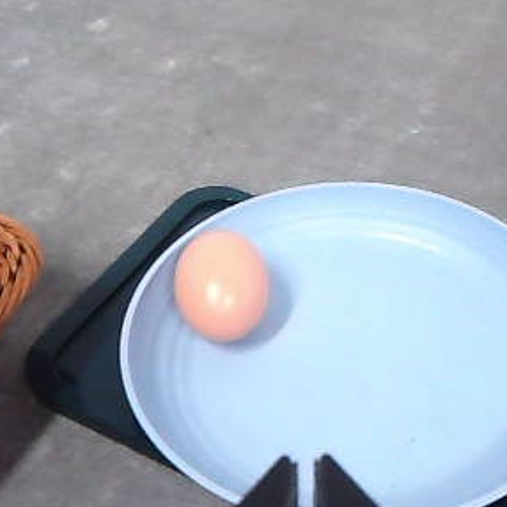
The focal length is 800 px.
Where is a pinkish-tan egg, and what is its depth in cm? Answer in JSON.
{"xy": [222, 284], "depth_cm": 34.6}
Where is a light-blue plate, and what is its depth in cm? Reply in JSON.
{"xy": [419, 350], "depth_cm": 36.3}
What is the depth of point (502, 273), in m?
0.381
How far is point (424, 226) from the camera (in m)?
0.405
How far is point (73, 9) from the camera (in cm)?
61.2
